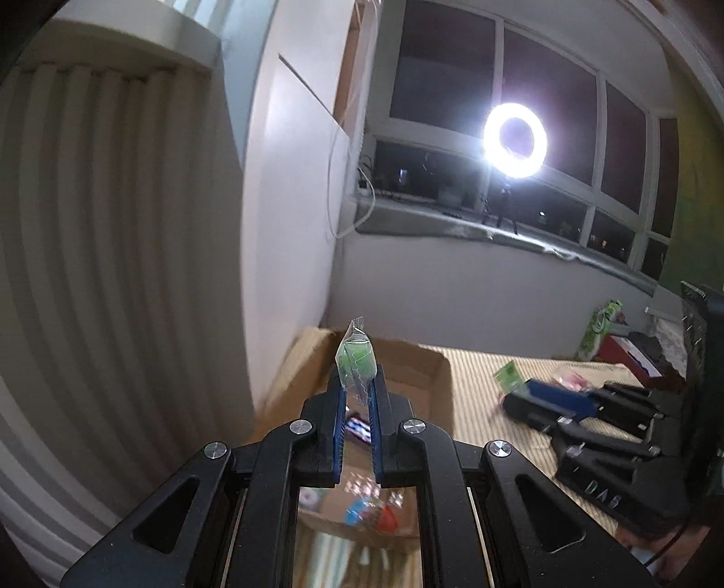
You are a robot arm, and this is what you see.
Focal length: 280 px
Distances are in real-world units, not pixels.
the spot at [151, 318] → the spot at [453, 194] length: 1434 millimeters
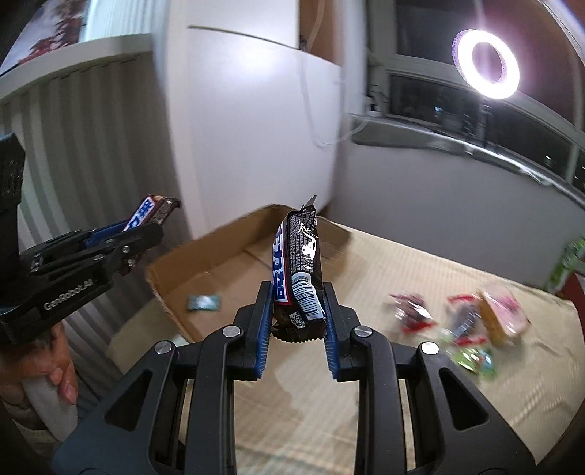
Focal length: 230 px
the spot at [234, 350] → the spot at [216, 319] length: 216 millimeters
